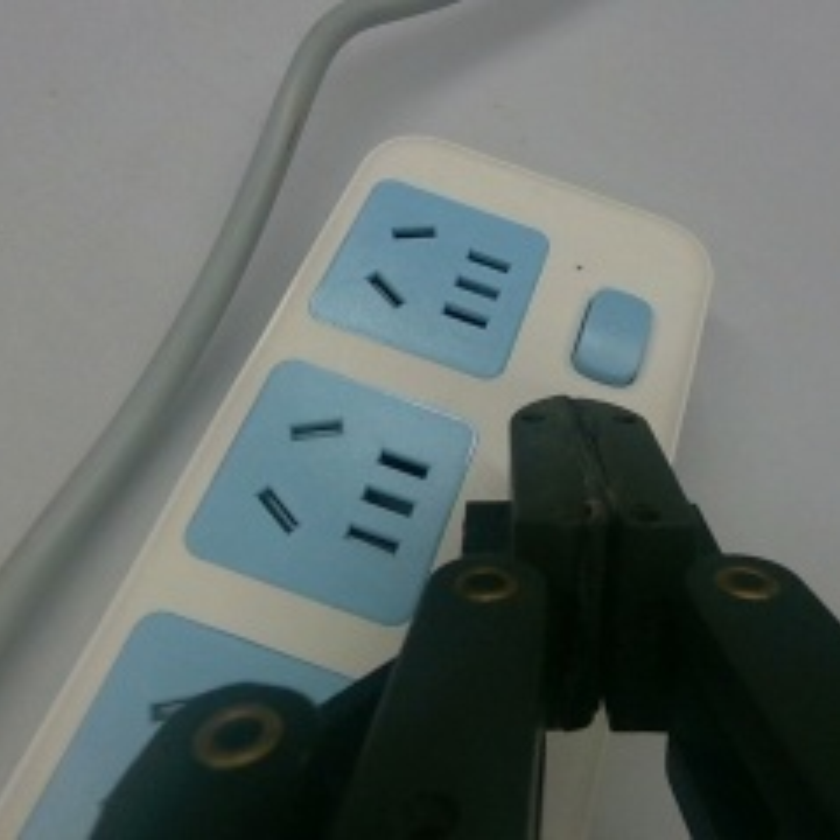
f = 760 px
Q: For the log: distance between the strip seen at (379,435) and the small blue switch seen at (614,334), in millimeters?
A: 44 millimeters.
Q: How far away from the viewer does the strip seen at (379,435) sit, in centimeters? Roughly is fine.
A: 12 centimeters.
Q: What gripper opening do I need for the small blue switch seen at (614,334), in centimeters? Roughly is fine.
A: 1 centimeter.
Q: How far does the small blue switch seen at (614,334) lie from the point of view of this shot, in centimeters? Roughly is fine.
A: 13 centimeters.
